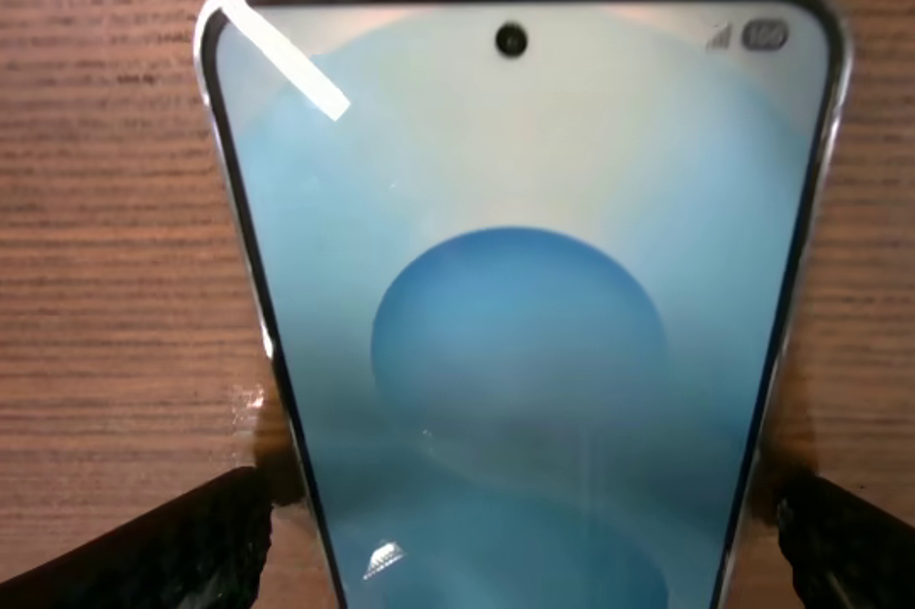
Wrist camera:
how far is the phone at x=525, y=170 off the gripper line vertically in the hand cam
In centimetres, please. Number only. Positive means up.
5.8
